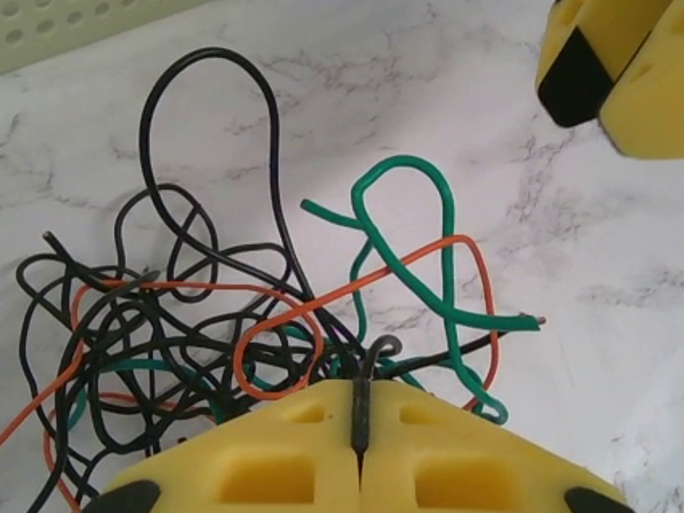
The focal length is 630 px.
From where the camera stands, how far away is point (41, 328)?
238mm

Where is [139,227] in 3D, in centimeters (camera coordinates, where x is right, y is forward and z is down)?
(-8.7, 27.2, -1.3)

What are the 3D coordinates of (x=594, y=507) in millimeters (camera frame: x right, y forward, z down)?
(25, 62, 25)

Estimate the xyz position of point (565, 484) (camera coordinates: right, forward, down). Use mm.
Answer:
(23, 66, 24)

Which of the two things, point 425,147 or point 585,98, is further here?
point 425,147

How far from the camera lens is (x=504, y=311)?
30.7 cm

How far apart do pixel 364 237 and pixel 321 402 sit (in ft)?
0.728

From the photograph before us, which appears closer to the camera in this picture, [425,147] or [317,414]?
[317,414]

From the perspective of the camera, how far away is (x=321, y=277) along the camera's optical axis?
0.286 meters

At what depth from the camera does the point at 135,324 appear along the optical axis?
0.229 metres

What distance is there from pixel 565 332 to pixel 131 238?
210mm

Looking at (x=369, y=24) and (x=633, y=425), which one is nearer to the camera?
(x=633, y=425)

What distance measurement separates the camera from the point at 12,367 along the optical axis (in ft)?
0.750

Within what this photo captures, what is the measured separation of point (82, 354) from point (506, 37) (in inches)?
13.71

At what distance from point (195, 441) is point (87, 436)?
170 mm

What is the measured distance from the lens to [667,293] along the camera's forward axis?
0.346 meters

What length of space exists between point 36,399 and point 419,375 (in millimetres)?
149

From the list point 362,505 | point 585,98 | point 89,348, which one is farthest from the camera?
point 89,348

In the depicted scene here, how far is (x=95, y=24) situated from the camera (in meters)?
0.305

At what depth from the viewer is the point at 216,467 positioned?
0.234 ft

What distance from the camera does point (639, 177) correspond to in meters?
0.392

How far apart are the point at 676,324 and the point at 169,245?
267 mm

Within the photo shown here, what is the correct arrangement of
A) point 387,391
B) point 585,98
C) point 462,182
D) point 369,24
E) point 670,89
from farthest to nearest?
1. point 369,24
2. point 462,182
3. point 585,98
4. point 670,89
5. point 387,391
